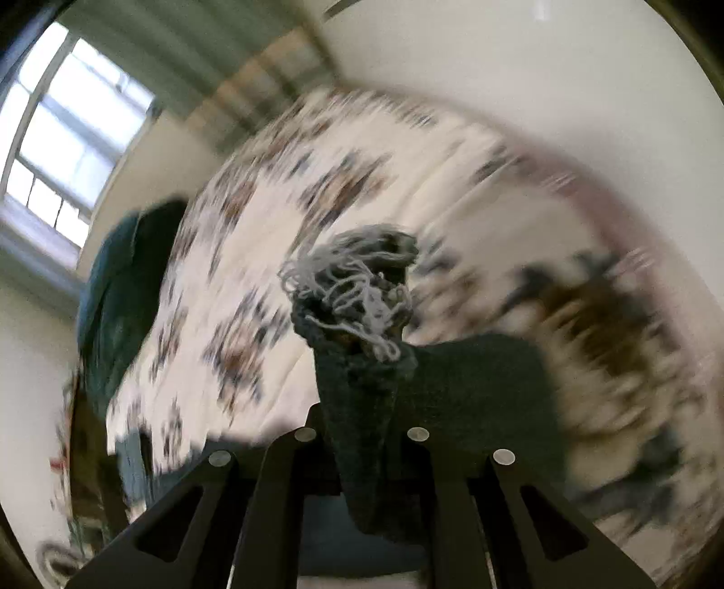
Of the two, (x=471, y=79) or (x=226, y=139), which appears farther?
(x=226, y=139)

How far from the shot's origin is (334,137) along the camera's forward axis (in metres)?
0.449

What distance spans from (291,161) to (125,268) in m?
0.768

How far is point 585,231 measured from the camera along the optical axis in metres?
0.167

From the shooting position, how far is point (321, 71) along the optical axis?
950 millimetres

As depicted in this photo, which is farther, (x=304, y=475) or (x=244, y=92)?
(x=244, y=92)

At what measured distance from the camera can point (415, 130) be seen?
34.4cm

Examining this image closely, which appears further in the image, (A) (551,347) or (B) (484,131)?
(B) (484,131)

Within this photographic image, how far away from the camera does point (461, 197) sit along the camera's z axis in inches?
9.71

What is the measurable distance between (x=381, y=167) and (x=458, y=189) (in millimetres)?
128

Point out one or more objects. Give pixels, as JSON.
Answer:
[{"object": "frayed hem", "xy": [352, 289]}]

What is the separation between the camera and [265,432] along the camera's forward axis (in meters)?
0.243

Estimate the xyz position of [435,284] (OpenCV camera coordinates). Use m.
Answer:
(0.059, -0.018, 0.220)

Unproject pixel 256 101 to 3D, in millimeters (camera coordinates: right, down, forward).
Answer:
(-522, -1012, 1021)

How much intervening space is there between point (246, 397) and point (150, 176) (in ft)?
5.103

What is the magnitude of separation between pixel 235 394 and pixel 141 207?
1.600m

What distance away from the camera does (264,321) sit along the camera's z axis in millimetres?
315

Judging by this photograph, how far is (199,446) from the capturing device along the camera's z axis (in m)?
0.279
